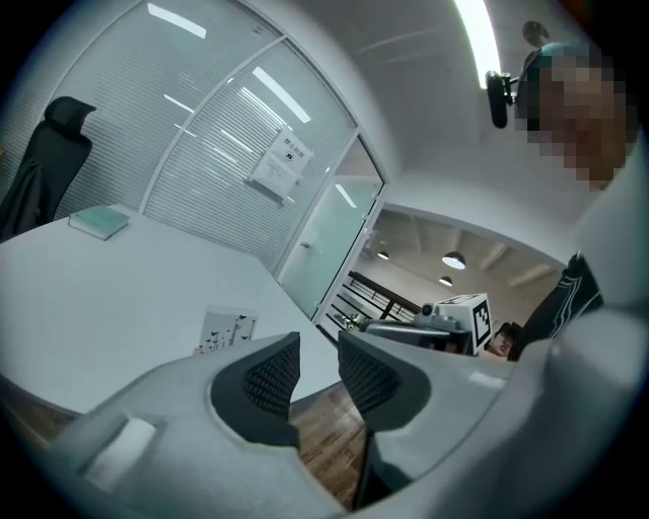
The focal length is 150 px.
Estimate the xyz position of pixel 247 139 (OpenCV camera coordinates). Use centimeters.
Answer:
(-50.3, -80.6, 82.8)

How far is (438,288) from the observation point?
4.891 meters

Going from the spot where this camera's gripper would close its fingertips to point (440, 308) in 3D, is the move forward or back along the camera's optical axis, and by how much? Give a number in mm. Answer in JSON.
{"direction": "forward", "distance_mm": 74}

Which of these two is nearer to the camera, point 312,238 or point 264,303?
point 264,303

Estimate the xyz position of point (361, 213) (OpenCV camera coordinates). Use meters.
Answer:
(0.568, -0.639, 2.120)

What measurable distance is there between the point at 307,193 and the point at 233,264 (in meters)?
0.884

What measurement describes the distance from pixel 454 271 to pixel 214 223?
6561 mm

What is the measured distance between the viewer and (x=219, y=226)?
92.7 centimetres

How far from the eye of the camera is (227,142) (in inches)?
29.84

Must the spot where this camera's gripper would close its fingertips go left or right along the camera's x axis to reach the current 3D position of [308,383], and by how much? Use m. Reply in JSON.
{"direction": "left", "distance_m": 0.039}

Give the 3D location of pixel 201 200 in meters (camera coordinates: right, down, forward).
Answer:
(-0.766, -0.365, 0.792)

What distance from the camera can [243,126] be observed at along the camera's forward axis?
2.527ft

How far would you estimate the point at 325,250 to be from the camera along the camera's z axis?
7.550 feet

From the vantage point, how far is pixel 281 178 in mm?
1091

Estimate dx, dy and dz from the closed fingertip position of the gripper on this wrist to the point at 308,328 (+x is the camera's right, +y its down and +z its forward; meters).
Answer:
(-0.059, 0.224, 0.452)

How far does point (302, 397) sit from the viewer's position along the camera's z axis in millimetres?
255

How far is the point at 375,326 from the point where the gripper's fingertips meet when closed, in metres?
0.057

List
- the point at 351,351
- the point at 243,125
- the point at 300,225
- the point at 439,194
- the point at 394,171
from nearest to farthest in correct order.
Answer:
the point at 351,351 → the point at 243,125 → the point at 300,225 → the point at 439,194 → the point at 394,171

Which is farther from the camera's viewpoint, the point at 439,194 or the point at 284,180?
the point at 439,194

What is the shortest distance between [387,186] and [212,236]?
2.307m

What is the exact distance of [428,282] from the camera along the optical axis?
512.0 centimetres

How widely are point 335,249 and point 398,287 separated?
4.590 m

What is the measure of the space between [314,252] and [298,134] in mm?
1641

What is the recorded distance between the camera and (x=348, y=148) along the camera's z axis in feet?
4.522

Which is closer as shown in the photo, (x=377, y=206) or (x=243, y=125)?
(x=243, y=125)

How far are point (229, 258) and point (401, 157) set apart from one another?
8.932 ft

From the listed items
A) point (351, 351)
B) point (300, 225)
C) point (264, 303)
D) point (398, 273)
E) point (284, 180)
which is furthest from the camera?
point (398, 273)
